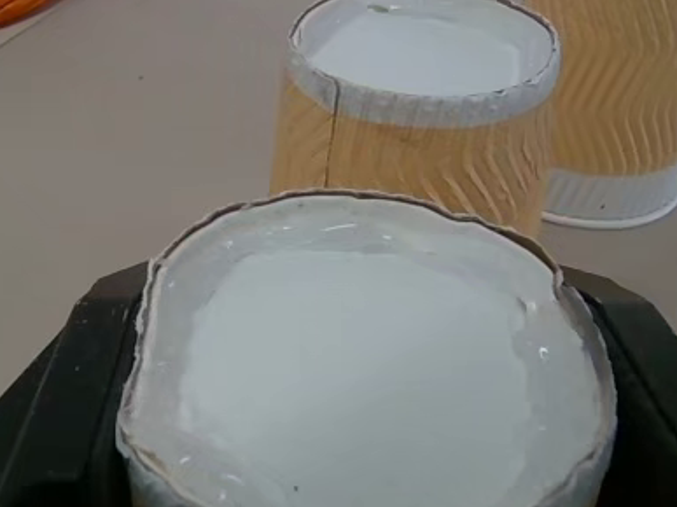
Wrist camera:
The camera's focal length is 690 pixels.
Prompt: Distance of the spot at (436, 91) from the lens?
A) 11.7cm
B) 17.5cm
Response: A)

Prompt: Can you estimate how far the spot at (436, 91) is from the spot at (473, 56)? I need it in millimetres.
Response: 18mm

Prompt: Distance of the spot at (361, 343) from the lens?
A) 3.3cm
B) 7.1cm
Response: B)

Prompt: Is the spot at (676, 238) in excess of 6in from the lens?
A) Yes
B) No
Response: A)

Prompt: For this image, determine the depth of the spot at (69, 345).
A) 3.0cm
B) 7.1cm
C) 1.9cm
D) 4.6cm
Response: B)

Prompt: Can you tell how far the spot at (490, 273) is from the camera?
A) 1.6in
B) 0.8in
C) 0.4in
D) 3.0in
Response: D)

